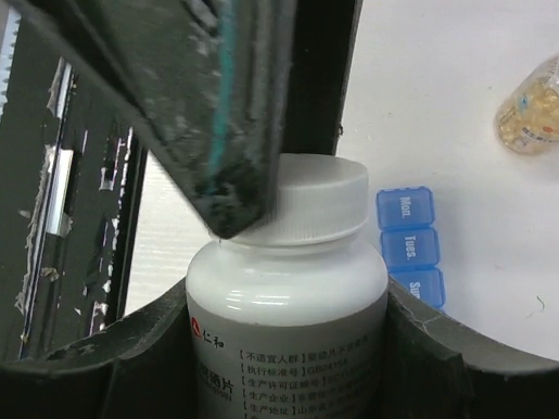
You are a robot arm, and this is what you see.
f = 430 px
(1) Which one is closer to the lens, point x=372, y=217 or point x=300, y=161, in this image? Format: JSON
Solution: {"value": "point x=300, y=161"}
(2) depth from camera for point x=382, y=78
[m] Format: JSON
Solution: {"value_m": 0.339}
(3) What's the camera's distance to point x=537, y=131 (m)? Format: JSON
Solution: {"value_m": 0.274}
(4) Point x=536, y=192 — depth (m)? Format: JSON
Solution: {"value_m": 0.309}
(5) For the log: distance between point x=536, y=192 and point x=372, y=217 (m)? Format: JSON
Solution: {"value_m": 0.124}
